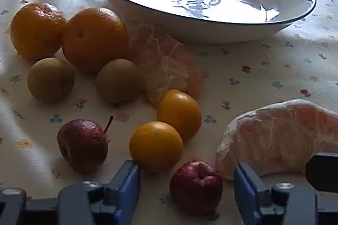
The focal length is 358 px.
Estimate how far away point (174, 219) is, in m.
0.157
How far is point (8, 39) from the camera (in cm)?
24.2
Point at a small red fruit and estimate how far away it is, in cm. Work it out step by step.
Position in the image: (196, 186)
Endpoints: (170, 182), (221, 195)
Apparent span = sqrt((221 - 170)^2 + (195 - 182)^2) = 53 px
Real span: about 2.4 cm
Depth = focal length * real span / apparent span = 358 * 2.4 / 53 = 16.2 cm
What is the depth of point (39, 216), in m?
0.087
